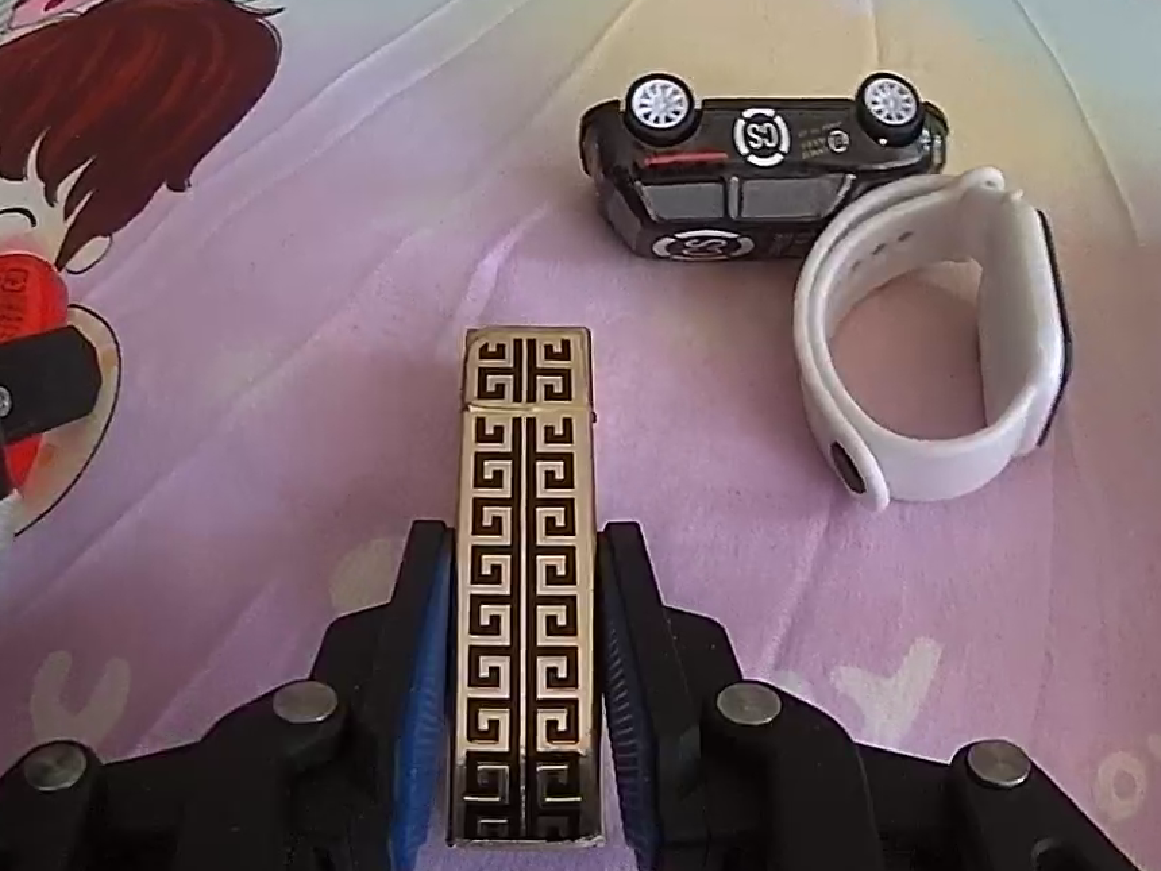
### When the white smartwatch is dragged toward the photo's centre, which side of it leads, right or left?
Left

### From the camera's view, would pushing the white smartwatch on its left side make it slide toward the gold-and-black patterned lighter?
No

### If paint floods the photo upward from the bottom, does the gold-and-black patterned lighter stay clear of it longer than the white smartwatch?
No

